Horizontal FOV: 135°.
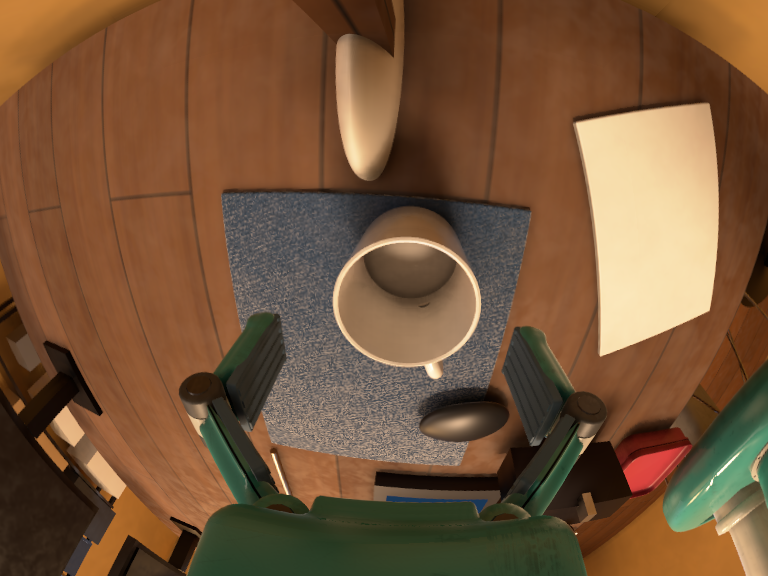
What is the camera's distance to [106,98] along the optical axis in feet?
0.756

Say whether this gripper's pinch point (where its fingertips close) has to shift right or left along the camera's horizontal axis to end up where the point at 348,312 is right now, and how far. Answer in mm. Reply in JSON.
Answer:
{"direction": "left", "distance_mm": 29}

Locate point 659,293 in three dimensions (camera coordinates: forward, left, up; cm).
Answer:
(26.4, -29.8, -0.6)

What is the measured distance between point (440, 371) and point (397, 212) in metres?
0.122

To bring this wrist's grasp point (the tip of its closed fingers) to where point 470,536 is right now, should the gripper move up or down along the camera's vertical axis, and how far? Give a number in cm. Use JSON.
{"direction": "down", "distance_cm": 1.9}

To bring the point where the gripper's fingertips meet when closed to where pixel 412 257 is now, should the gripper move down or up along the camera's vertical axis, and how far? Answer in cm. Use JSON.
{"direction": "up", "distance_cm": 4.9}

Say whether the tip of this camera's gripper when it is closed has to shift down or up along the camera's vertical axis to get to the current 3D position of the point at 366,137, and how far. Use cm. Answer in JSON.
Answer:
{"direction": "up", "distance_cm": 11.5}

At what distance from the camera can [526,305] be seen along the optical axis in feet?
0.972

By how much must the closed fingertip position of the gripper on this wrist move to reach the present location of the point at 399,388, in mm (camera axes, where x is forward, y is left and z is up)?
(216, -12, -88)

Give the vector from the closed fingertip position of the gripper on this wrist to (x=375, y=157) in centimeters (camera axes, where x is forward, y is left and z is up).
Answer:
(7.9, 1.1, 11.4)

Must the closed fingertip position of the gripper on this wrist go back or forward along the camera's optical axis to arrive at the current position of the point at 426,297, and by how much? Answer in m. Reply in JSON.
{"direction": "forward", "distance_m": 0.152}

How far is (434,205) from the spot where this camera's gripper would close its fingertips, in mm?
158

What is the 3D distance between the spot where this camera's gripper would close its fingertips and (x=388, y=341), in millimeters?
99

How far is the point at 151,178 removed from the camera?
0.894 ft

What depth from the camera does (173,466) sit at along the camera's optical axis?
0.560m

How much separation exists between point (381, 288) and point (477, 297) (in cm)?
11.9

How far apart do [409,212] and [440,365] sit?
0.390 ft

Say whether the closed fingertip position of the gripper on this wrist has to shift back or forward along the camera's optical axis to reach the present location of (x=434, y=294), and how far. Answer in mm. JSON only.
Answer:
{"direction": "forward", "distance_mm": 149}

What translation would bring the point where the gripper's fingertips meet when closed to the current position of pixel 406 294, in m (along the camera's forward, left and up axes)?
(0.156, -0.015, 0.018)

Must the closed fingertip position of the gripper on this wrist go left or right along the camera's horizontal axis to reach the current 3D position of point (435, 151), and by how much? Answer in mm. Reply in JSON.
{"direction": "right", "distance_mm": 36}
